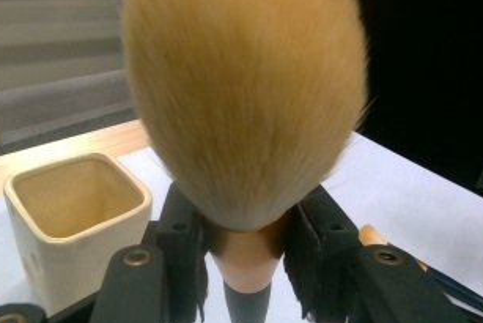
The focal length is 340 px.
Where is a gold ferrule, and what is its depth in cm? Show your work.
Location: (246, 251)
Endpoints: (214, 257), (281, 251)
Apparent size = sqrt((281 - 214)^2 + (257 - 251)^2) = 67 px
Physical size: about 1.9 cm
Depth = focal length * physical size / apparent size = 340 * 1.9 / 67 = 9.6 cm
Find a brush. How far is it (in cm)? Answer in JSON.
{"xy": [246, 59], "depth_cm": 5.2}
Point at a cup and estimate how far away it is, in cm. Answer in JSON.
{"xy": [79, 202], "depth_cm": 28.9}
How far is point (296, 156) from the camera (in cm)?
6.3
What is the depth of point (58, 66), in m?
1.483
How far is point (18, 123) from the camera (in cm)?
155.5
